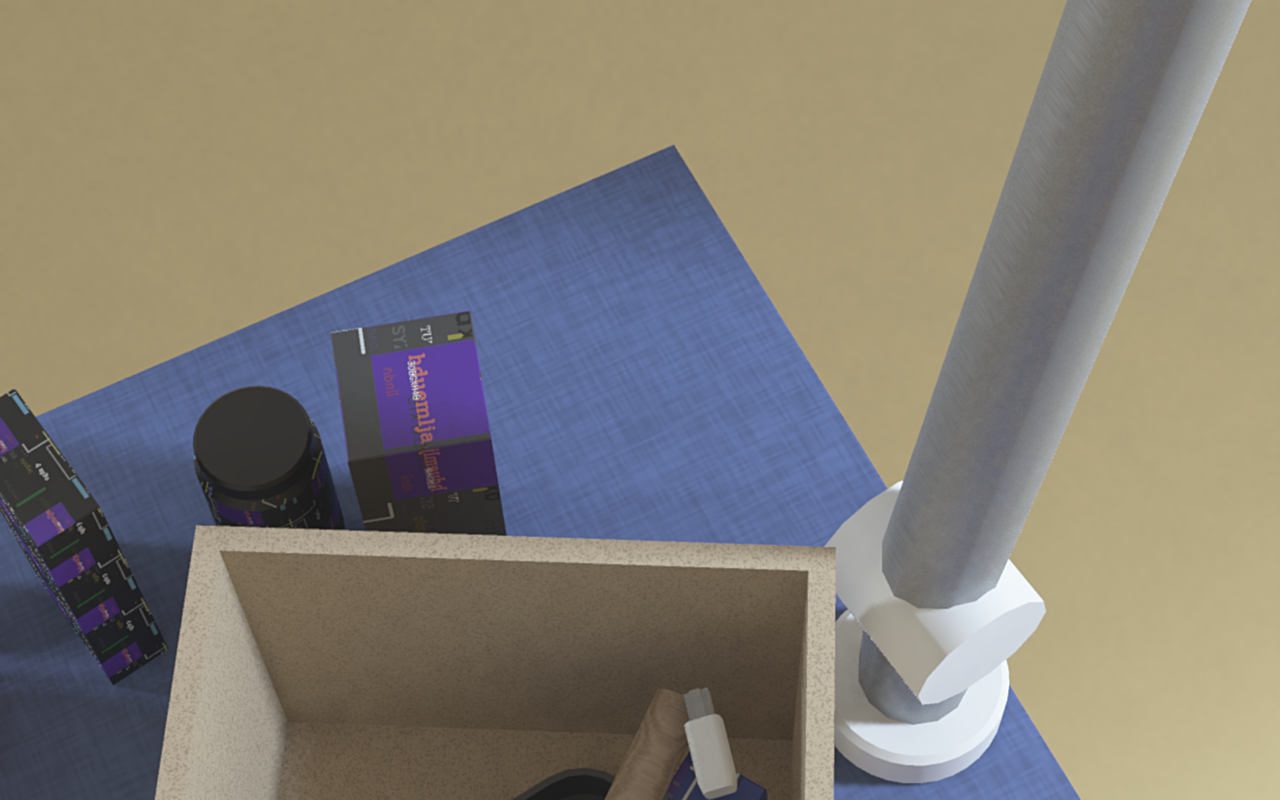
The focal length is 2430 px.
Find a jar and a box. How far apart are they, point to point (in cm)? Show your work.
Jar: pixel (264, 463), depth ≈ 127.0 cm
Box: pixel (418, 427), depth ≈ 119.4 cm
Gap in the image plane ≈ 8.9 cm
Depth gap = 127.0 − 119.4 = 7.6 cm
Distance = √(gap in the image plane² + depth gap²) = √(8.9² + 7.6²) = 11.7 cm
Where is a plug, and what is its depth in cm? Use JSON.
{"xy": [709, 746], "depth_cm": 114.1}
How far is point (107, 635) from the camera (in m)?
1.30
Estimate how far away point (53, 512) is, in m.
1.20
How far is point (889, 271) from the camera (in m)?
2.46
